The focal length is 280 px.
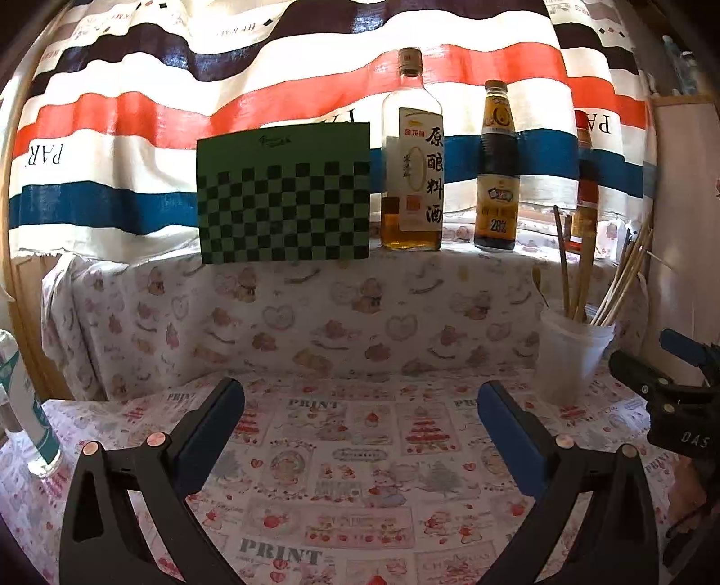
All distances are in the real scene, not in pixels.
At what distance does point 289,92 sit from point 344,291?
0.895 ft

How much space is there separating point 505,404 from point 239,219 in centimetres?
25.8

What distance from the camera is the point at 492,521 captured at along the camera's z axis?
13.0cm

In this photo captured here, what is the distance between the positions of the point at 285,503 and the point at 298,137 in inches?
11.87

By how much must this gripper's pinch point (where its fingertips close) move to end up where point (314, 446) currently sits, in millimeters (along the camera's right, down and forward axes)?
(-38, 92, 85)

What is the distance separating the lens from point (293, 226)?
0.248m

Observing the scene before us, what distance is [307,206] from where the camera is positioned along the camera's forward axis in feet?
0.793

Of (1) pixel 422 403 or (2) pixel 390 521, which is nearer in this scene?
(2) pixel 390 521

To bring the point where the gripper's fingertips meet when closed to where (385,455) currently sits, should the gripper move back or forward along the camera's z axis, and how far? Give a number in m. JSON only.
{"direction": "forward", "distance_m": 0.076}

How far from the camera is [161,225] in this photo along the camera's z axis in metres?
0.293

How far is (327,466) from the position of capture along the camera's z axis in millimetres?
194

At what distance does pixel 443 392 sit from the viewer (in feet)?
0.955

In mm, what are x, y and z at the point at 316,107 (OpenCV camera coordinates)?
(-58, -267, 311)

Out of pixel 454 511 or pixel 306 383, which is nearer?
pixel 454 511

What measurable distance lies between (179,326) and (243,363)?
9.5cm

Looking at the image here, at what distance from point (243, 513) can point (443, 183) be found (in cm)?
36.5

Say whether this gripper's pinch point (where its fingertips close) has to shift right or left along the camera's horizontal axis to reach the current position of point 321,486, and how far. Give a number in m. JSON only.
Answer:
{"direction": "left", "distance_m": 0.028}

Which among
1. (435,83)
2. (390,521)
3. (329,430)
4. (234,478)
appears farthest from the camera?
(435,83)

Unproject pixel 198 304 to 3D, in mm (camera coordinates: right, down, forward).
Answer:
(-186, 4, 284)

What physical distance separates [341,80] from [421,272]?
28.7 cm

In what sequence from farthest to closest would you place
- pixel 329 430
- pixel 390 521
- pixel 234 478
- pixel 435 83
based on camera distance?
pixel 435 83 → pixel 329 430 → pixel 234 478 → pixel 390 521

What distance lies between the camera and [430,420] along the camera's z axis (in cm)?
24.7

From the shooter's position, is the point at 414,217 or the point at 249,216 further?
the point at 414,217

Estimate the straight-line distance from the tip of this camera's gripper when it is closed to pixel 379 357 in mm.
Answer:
191

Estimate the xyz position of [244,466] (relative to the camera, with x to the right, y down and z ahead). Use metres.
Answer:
(-0.094, 0.137, 0.184)

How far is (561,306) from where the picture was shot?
272mm

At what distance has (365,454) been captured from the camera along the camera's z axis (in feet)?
0.682
